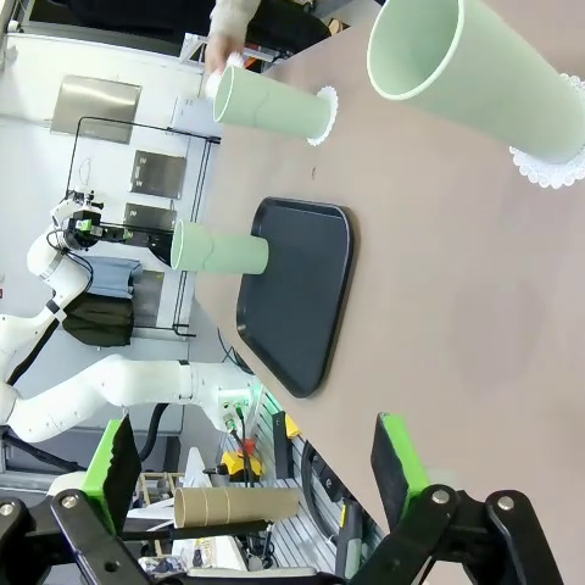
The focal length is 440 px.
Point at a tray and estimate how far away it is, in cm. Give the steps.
Position in the image: (290, 305)
Opposite edges: (276, 376), (310, 203)
Span in the image = √((310 - 276)² + (376 - 203)²) = 176 px
Physical span ≈ 26.3 cm
Distance = focal length · physical span / span in the image = 440 · 26.3 / 176 = 65.8 cm
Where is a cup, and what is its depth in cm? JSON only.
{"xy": [464, 72], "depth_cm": 18.5}
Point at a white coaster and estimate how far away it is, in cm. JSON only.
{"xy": [553, 176], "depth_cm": 26.8}
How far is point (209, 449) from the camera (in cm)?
374.1
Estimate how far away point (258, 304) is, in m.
0.787
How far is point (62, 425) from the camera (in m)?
0.989
